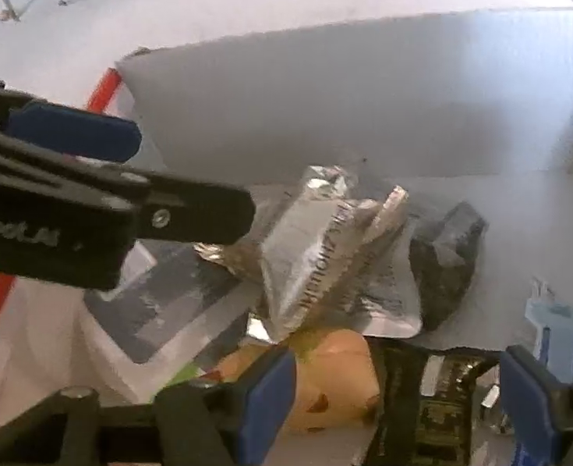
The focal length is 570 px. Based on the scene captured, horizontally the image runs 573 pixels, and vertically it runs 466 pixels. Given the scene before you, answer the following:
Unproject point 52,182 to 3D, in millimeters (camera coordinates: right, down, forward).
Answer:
(-52, -11, 121)

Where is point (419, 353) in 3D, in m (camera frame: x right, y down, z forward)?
(0.057, 0.053, 0.246)

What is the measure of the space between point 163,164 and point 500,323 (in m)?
0.231

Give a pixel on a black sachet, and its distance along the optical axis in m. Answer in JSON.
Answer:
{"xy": [425, 416], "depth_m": 0.222}

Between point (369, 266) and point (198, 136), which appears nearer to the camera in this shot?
point (369, 266)

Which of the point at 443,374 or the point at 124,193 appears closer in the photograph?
the point at 124,193

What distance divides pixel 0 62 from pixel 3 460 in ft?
2.394

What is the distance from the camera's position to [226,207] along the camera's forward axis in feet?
0.541

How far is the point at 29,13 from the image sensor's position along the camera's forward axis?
1157mm

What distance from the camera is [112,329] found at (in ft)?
0.857

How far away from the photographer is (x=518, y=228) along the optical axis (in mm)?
294

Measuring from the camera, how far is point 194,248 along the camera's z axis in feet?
0.948

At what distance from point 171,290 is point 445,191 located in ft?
0.535

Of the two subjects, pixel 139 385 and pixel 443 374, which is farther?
pixel 139 385

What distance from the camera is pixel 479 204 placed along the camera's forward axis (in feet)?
1.024

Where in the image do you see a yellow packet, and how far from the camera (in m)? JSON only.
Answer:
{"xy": [335, 381], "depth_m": 0.234}

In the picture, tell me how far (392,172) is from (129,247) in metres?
0.236

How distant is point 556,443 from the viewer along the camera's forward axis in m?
0.080

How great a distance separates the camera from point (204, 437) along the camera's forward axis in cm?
8.0
